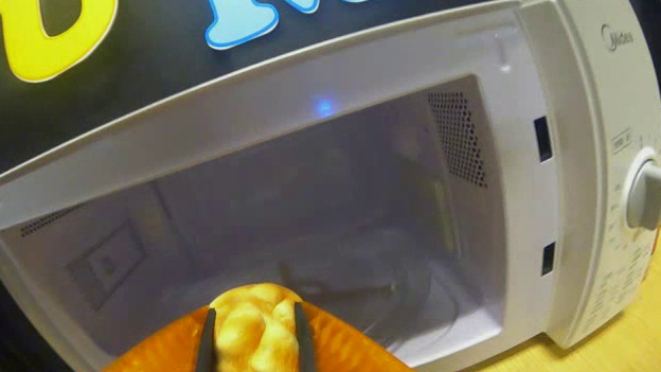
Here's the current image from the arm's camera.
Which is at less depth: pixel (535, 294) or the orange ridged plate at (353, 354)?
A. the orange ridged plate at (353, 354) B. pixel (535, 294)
A
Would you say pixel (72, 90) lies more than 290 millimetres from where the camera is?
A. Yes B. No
A
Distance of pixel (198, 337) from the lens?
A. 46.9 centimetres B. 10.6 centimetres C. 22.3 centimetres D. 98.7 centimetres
B
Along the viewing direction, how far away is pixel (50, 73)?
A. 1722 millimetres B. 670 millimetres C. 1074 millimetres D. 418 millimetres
D
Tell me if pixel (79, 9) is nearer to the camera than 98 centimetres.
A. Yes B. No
A
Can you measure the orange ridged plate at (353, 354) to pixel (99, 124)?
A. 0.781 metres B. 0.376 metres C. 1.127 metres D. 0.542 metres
D
